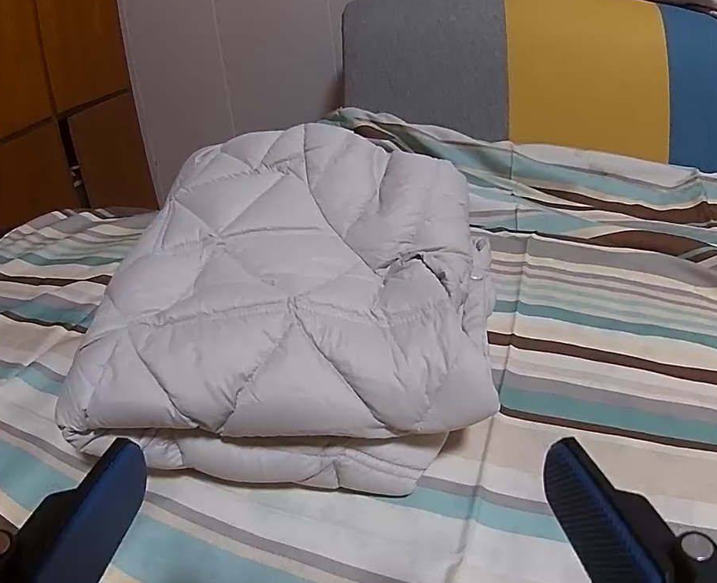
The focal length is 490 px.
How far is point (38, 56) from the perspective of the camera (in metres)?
1.100

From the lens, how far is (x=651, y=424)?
27.7cm

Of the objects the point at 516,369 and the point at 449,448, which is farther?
the point at 516,369

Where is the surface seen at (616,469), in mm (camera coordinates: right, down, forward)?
(158, 106, 251)

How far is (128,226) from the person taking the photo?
701 mm

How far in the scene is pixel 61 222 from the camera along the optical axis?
0.761 metres

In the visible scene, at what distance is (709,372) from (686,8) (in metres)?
1.020

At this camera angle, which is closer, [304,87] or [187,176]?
[187,176]

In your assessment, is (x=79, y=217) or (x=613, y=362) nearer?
(x=613, y=362)

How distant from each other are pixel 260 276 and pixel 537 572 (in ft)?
0.778

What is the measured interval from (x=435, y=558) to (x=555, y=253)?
38.5 centimetres

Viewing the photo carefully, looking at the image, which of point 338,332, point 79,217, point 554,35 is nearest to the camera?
point 338,332

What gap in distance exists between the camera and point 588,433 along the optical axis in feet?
0.923

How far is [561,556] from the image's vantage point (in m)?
0.208

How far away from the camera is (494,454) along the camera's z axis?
27.8 centimetres

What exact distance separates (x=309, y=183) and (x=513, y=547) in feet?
0.967

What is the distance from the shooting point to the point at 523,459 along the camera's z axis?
270 millimetres

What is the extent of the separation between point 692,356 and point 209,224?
40.2cm

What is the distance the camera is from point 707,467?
23.6 centimetres

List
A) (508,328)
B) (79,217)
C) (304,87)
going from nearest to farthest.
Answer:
(508,328)
(79,217)
(304,87)

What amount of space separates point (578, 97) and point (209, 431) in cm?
98.8

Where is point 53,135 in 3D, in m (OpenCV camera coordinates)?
(-0.933, -0.493, 1.227)

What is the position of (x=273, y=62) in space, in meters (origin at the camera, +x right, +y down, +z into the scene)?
(-0.258, -0.712, 1.376)
